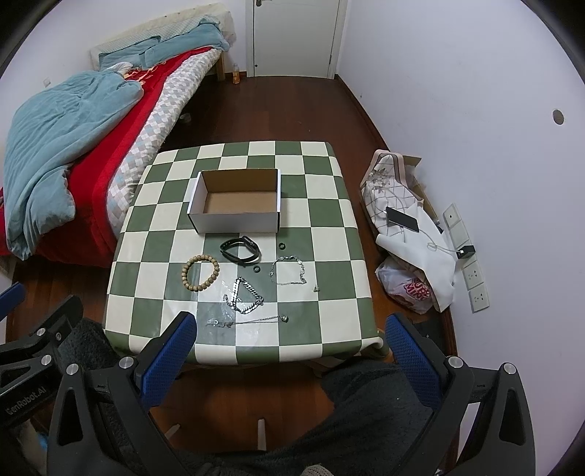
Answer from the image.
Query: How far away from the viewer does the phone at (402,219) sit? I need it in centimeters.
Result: Around 80.3 cm.
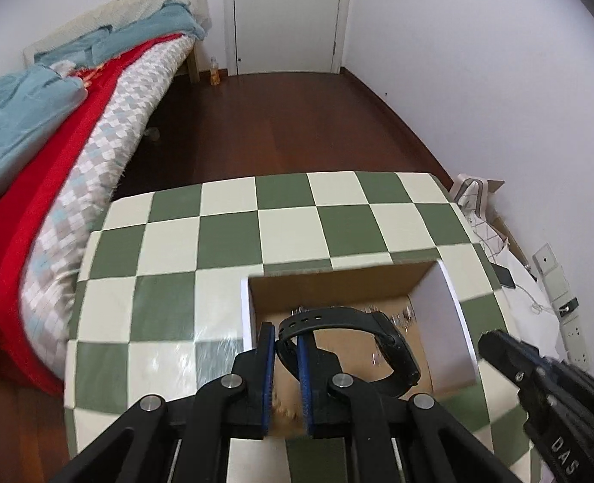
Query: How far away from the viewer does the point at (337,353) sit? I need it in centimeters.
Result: Around 22.8 cm.
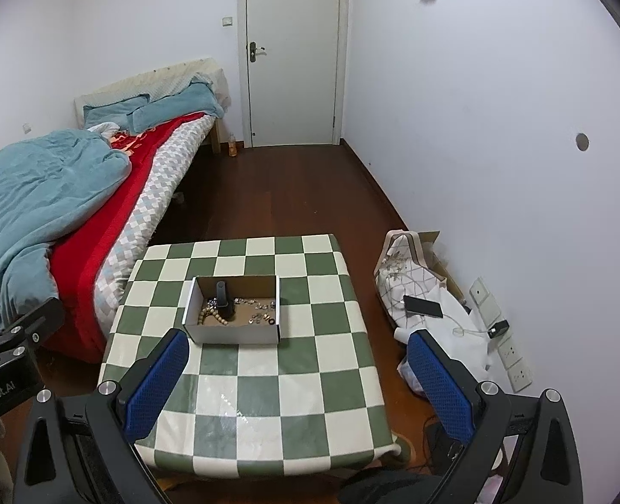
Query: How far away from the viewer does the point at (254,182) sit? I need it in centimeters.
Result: Around 183.4 cm.
